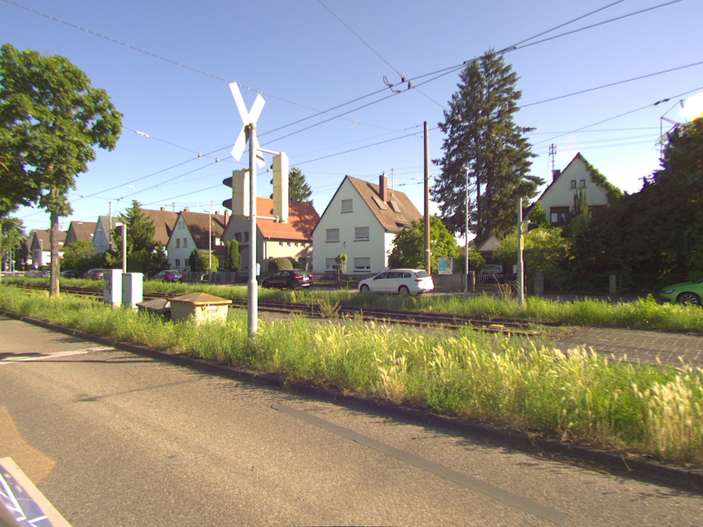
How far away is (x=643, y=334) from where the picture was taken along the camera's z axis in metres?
10.0

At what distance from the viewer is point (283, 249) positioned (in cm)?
5051

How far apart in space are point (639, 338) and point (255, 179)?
324 inches

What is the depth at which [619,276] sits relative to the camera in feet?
68.1

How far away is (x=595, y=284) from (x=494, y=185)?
33058 millimetres

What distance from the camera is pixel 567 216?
1452 inches

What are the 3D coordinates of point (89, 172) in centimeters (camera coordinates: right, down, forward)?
(-1123, -379, 1875)

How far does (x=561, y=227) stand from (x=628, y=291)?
12.9m

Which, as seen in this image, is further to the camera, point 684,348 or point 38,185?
point 38,185

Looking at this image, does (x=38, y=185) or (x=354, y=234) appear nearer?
(x=38, y=185)

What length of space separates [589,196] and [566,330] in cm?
2788

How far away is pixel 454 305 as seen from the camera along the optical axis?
14.4m

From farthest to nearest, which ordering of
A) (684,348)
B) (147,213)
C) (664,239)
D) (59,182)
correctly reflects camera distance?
(147,213), (664,239), (59,182), (684,348)

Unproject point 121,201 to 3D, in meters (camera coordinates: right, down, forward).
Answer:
(-12.99, -3.41, 24.65)

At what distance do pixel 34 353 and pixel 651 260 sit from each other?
24.3 metres

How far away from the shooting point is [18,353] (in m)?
8.35

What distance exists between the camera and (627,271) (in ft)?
67.6

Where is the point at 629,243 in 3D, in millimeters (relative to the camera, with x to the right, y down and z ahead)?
(12636, -871, 19957)

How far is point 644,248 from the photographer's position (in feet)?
64.1

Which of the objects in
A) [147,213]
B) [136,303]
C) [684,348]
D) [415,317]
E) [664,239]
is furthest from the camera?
[147,213]

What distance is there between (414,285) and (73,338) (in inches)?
663

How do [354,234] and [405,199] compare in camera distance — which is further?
[405,199]

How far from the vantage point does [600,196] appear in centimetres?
3364
